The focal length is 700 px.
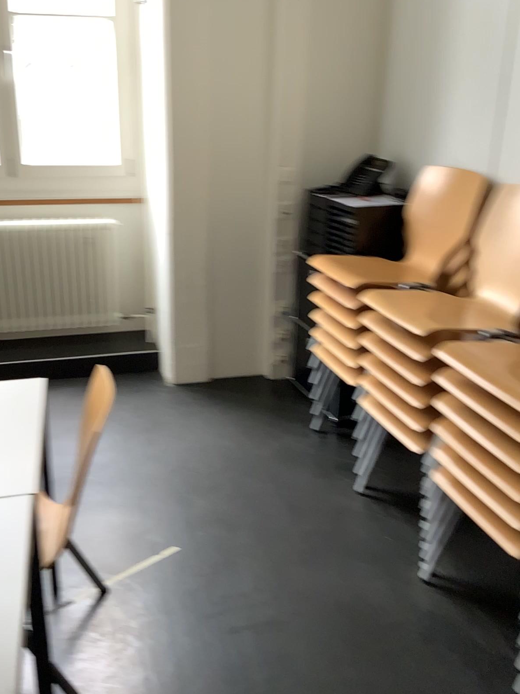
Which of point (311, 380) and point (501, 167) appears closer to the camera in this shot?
point (501, 167)

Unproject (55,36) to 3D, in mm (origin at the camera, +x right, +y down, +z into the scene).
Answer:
(-1027, -1561, 3439)

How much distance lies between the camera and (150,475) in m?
2.89

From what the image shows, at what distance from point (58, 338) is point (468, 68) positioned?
8.06 feet

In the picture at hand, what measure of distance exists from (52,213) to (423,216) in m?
1.99

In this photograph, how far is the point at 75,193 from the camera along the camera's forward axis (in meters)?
3.77

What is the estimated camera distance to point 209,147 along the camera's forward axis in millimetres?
3368

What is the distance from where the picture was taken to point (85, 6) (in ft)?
11.3

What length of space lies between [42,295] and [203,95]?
4.60ft

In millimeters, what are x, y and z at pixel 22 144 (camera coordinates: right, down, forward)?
(-1239, -1057, 3591)

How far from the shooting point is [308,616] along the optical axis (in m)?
2.18

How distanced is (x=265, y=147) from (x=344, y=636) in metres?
2.24

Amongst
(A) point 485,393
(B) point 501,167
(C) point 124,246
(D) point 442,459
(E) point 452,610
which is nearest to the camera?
(A) point 485,393

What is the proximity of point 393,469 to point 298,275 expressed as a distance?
3.76ft

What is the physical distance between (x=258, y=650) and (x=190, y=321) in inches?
74.0

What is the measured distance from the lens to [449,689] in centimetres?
196

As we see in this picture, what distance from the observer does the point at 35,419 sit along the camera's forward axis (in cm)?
176

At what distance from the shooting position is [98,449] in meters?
3.05

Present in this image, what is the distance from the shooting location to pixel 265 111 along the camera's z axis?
3.32 metres

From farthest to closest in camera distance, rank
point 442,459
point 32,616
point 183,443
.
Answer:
point 183,443, point 442,459, point 32,616

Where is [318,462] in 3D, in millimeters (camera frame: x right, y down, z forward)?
(251, 500, 3050)

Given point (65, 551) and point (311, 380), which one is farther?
point (311, 380)

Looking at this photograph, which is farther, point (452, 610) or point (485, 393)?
point (452, 610)
